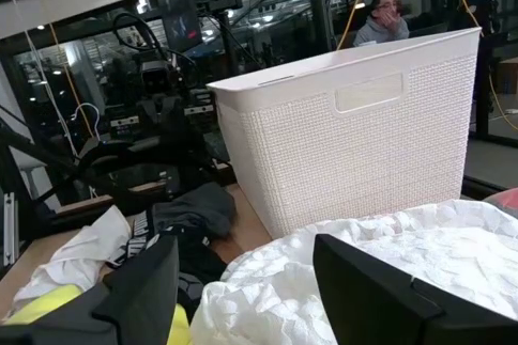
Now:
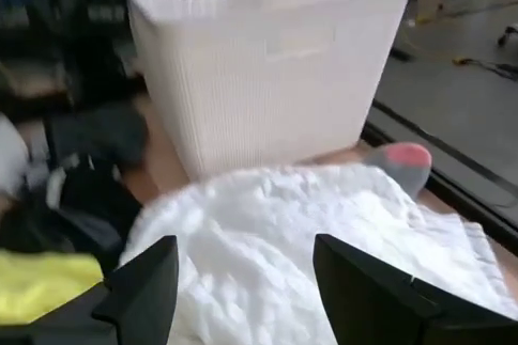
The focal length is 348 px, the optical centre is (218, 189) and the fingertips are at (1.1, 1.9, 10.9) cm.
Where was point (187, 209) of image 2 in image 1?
[271, 257]
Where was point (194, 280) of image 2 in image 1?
[276, 303]
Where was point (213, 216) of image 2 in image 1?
[298, 261]
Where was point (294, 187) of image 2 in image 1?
[384, 227]
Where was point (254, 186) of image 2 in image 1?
[340, 231]
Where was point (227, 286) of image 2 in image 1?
[312, 304]
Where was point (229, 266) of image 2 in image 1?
[313, 288]
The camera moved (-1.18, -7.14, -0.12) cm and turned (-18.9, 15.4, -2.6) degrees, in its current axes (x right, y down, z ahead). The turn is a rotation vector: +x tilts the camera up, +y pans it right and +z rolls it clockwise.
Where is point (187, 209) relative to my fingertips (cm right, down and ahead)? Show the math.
Match in image 1: (271, 257)
Lens distortion: small
With the camera's turn undone = (271, 257) rotated by (18.9, -15.4, 2.6) degrees = (176, 141)
Shift in y = 141 − 209 = -68 px
Pixels from centre = 141 − 189 = -48 px
Depth = (focal length × move down − pixels from centre × move ahead) ÷ shift = (348 × (-7.14) − (-48) × (-0.12)) ÷ (-68) = (-2484.72 − 5.76) ÷ (-68) = -2490.48 ÷ (-68) = 36.6 cm
Right of the camera = (x − centre x) × depth ÷ focal length = (187 − 218) × 36.6 ÷ 348 = -3.3 cm
Down from the camera = (y − centre y) × depth ÷ focal length = (209 − 189) × 36.6 ÷ 348 = 2.1 cm
From the fingertips = (right, down, depth) − fingertips = (-3.3, 2.1, 36.6) − (1.1, 1.9, 10.9) = (-4.4, 0.2, 25.7) cm
Is that point where the fingertips would close? no
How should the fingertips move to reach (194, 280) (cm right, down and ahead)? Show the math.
Match in image 1: (276, 303)
Lens distortion: small
With the camera's turn undone = (276, 303) rotated by (18.9, -15.4, 2.6) degrees = (178, 184)
Shift in y = 184 − 280 = -96 px
Pixels from centre = 184 − 189 = -5 px
Depth = (focal length × move down − pixels from centre × move ahead) ÷ shift = (348 × (-7.14) − (-5) × (-0.12)) ÷ (-96) = (-2484.72 − 0.6) ÷ (-96) = -2485.32 ÷ (-96) = 25.9 cm
Right of the camera = (x − centre x) × depth ÷ focal length = (194 − 218) × 25.9 ÷ 348 = -1.8 cm
Down from the camera = (y − centre y) × depth ÷ focal length = (280 − 189) × 25.9 ÷ 348 = 6.8 cm
From the fingertips = (right, down, depth) − fingertips = (-1.8, 6.8, 25.9) − (1.1, 1.9, 10.9) = (-2.9, 4.9, 15.0) cm
Is that point where the fingertips would close? no
